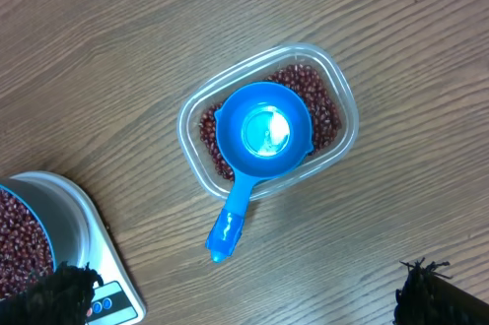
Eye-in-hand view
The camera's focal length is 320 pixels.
The gap between the jaw tips and the small blue scoop near (262, 117) is about 24 centimetres.
The side of the gripper that the white scale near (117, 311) is on is the left.
To bring the jaws onto the white scale vertically in the wrist view, the gripper should travel 25 centimetres down.
The axial distance from the jaws to the white scale is 21 centimetres.
